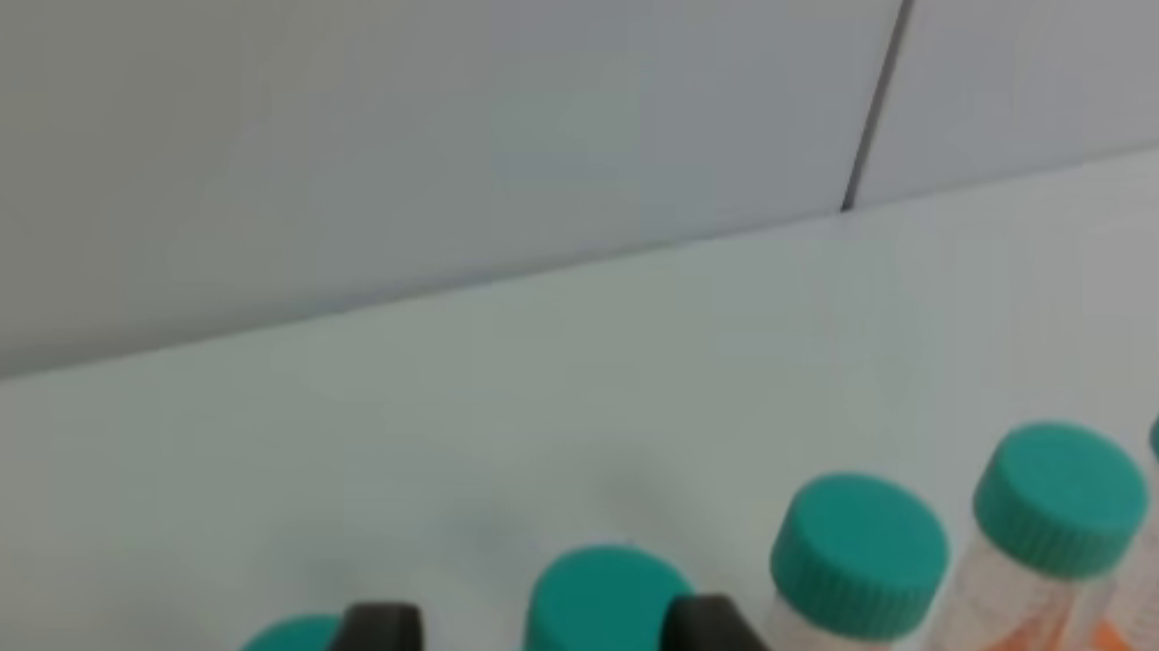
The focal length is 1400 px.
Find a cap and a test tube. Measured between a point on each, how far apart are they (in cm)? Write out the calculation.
Cap: pixel (857, 559), depth ≈ 15.4 cm
Test tube: pixel (1058, 499), depth ≈ 16.9 cm
Difference across the image ≈ 2.8 cm
Depth difference = 16.9 - 15.4 = 1.5 cm
Total distance = sqrt(difference across the image^2 + depth difference^2) = sqrt(2.8^2 + 1.5^2) = 3.2 cm
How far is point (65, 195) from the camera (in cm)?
29.8
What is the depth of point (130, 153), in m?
0.30
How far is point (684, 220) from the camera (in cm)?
37.9
